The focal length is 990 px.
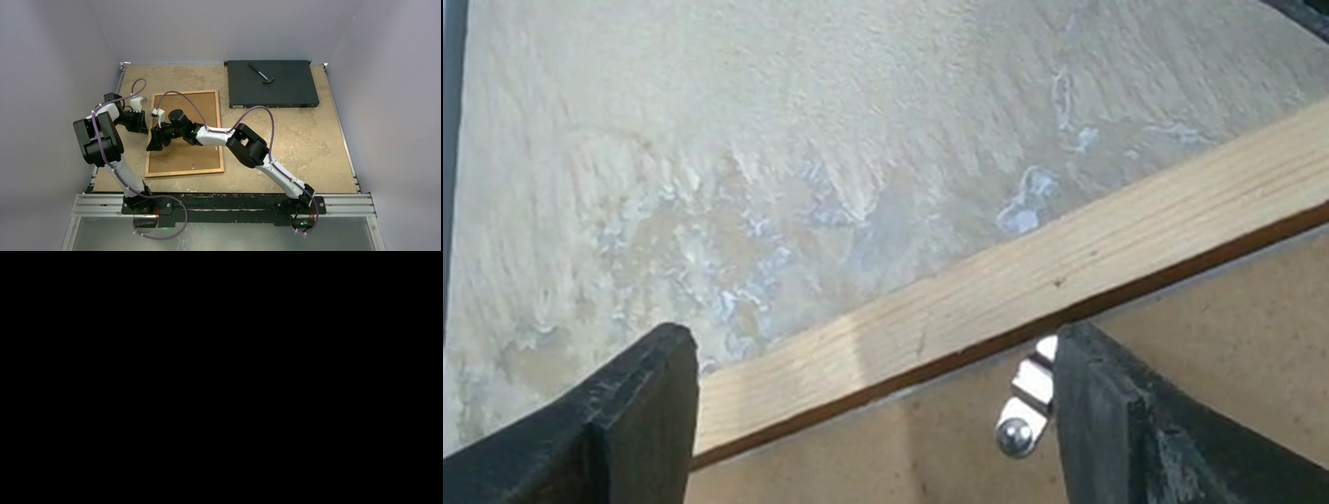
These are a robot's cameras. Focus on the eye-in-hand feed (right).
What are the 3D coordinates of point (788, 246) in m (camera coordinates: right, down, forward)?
(-0.021, -0.001, 0.218)

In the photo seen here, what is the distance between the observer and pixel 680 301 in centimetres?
23.6

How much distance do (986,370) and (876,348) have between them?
21 millimetres

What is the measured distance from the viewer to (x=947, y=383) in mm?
173

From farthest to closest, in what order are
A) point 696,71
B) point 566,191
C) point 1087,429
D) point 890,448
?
point 566,191, point 696,71, point 890,448, point 1087,429

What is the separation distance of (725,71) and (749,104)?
0.051 feet

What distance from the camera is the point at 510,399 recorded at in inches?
10.57

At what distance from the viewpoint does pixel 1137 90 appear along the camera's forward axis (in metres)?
0.174

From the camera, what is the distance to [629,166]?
0.262 m

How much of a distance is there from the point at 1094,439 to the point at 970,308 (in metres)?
0.050

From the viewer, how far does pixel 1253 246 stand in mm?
144

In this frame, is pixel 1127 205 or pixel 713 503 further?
pixel 713 503

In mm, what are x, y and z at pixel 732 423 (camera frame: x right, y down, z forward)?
(-31, 34, 196)

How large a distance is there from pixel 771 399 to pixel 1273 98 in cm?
10.5

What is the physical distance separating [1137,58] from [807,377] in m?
0.085

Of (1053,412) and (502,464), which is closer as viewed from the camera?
(502,464)

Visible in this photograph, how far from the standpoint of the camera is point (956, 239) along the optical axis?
191mm

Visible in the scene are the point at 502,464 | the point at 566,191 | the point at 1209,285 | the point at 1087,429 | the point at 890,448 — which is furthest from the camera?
the point at 566,191

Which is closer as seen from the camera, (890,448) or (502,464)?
(502,464)

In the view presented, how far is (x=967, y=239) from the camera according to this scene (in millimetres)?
188

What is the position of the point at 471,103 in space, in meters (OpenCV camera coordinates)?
(-0.137, -0.049, 0.323)

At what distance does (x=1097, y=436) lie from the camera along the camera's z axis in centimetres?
12.1

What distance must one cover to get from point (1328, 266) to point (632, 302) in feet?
0.545
